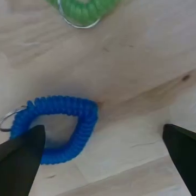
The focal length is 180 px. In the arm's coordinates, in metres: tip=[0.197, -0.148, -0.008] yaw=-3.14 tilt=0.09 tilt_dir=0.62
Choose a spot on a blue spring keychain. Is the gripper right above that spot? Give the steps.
Blue spring keychain: at (57, 129)
Where the gripper would land: (103, 126)
Offset right in the image ~ -0.030 m
Offset up in the image ~ -0.005 m
Image right, in the arm's axes = (cos(yaw), sin(yaw)) = (cos(-3.14), sin(-3.14)) = (-1.000, -0.002)
Image up, in the arm's axes = (-sin(yaw), cos(yaw)) = (0.002, -1.000)
Move = offset right * image right + offset up * image up = -0.030 * (-1.000, -0.002) + (-0.005) * (0.002, -1.000) = (0.030, 0.005) m
Target = tip + move = (0.197, -0.148) + (0.030, 0.005) = (0.227, -0.143) m
Distance to move = sqrt(0.030**2 + 0.005**2) = 0.030 m
Lined up (within 0.02 m)? 0.030 >= 0.02, so no
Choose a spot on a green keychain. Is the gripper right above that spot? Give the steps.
Green keychain: at (81, 10)
Where the gripper would land: (103, 126)
Offset right in the image ~ -0.013 m
Offset up in the image ~ 0.067 m
Image right, in the arm's axes = (cos(yaw), sin(yaw)) = (cos(-3.14), sin(-3.14)) = (-1.000, -0.002)
Image up, in the arm's axes = (-sin(yaw), cos(yaw)) = (0.002, -1.000)
Move = offset right * image right + offset up * image up = -0.013 * (-1.000, -0.002) + 0.067 * (0.002, -1.000) = (0.013, -0.067) m
Target = tip + move = (0.197, -0.148) + (0.013, -0.067) = (0.210, -0.215) m
Distance to move = sqrt(0.013**2 + (-0.067)**2) = 0.068 m
Lined up (within 0.02 m)? 0.068 >= 0.02, so no
